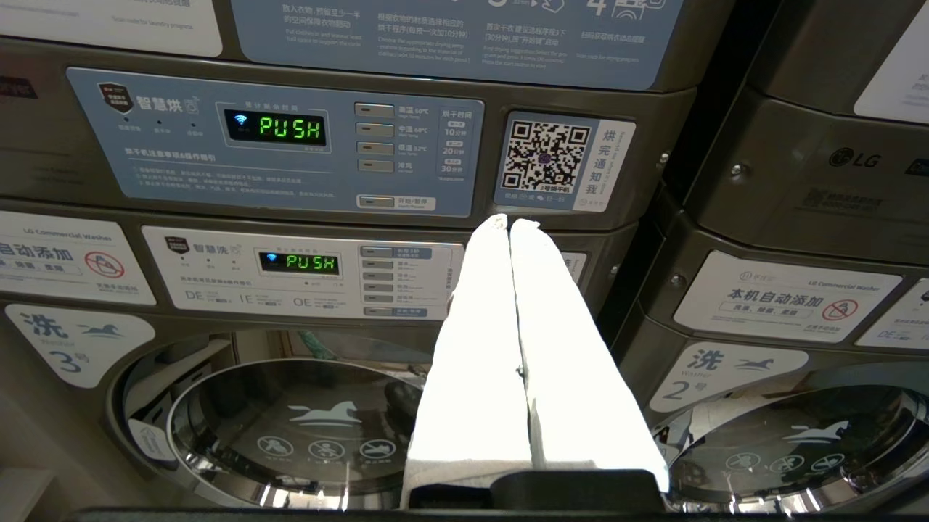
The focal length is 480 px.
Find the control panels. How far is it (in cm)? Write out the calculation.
Location: (276, 141)
Edge pixels: (94, 132), (475, 162)
Span in the image = sqrt((475 - 94)^2 + (162 - 132)^2) = 382 px
Physical span: about 28.0 cm
Depth = focal length * physical span / span in the image = 480 * 28.0 / 382 = 35.2 cm
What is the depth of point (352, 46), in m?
0.309
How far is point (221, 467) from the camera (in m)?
0.722
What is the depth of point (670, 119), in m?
0.379
